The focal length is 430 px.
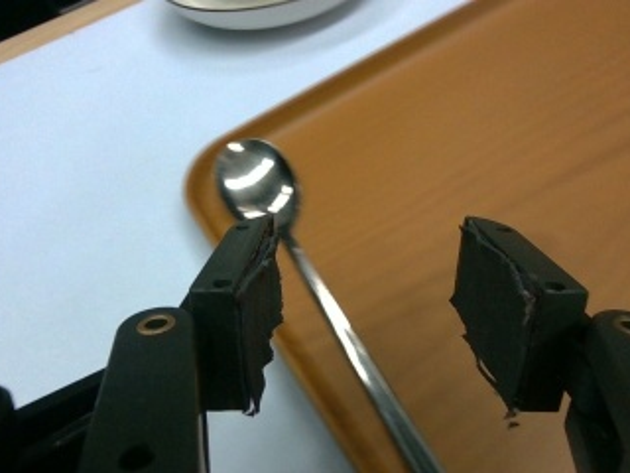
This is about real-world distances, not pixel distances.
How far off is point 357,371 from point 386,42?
21.7 cm

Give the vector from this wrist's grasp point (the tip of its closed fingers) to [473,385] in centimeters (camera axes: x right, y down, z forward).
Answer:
(4.2, 5.0, 3.7)

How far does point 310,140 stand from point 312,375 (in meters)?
0.126

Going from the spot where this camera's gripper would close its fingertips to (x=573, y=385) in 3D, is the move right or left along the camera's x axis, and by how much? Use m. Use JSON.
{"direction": "right", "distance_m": 0.031}

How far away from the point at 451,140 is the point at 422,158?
0.063 feet

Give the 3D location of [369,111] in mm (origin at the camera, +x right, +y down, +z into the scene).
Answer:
(30, -70, 238)

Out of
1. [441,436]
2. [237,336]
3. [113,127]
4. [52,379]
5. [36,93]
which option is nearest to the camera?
[237,336]

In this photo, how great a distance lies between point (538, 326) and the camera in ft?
0.239

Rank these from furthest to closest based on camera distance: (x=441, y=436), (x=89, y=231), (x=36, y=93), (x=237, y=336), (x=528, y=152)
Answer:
(x=36, y=93)
(x=89, y=231)
(x=528, y=152)
(x=441, y=436)
(x=237, y=336)

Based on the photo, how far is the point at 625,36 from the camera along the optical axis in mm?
238

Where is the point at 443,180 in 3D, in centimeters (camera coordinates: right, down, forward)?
(6.2, -2.7, 20.2)

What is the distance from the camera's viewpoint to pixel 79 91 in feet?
1.016

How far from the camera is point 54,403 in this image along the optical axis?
66 mm

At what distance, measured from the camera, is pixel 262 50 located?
298mm

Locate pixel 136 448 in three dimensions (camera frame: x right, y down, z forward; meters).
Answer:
(-0.020, 0.024, 0.048)

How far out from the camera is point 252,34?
0.313 meters

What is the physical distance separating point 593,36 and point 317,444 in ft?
0.872

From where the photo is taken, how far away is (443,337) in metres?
0.159

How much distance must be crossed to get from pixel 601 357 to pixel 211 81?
0.278m

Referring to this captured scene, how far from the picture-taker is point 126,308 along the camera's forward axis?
0.195 m

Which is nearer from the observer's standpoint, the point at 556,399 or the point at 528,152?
the point at 556,399

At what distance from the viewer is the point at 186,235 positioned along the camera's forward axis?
213 mm

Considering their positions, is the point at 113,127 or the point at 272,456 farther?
the point at 113,127

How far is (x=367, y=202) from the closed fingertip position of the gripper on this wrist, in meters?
0.094

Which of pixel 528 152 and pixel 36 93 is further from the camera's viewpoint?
pixel 36 93

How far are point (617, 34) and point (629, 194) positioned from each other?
0.401ft

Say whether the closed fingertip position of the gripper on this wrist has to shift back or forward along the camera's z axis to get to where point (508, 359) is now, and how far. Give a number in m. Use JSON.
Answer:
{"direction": "back", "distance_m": 0.031}
